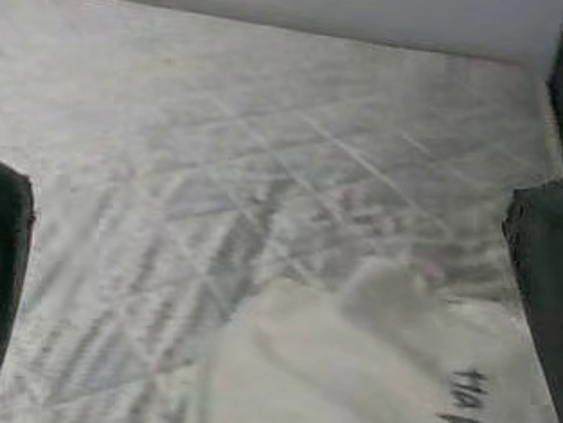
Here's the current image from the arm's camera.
Question: Where along the depth axis is the point at (249, 197), counting from the camera?
a: 339 millimetres b: 831 millimetres c: 1301 millimetres d: 531 millimetres
Answer: b

Question: What's the camera's distance to the point at (360, 405)?
a: 157 millimetres b: 251 millimetres c: 399 millimetres
Answer: c

Question: nearer the camera? the point at (267, 366) or the point at (168, 368)
a: the point at (168, 368) b: the point at (267, 366)
Answer: b

Question: How far is the point at (4, 326) from the point at (360, 405)?
a: 532 millimetres b: 203 millimetres c: 860 millimetres d: 328 millimetres
Answer: d

Question: Could you estimate how far the point at (4, 326) is from the camera?
a: 47 millimetres b: 93 millimetres
Answer: b

Question: How far does the point at (231, 204) lie from the point of view of this shot?
a: 396 millimetres b: 814 millimetres
Answer: b

Question: Let me check the distance from the point at (168, 368) to the point at (249, 197).
a: 268 millimetres b: 72 millimetres c: 139 millimetres d: 38 millimetres
Answer: a

Question: What's the z-distance of the point at (238, 76) from the camera?
a: 644 millimetres b: 1821 millimetres c: 1083 millimetres d: 383 millimetres
Answer: c

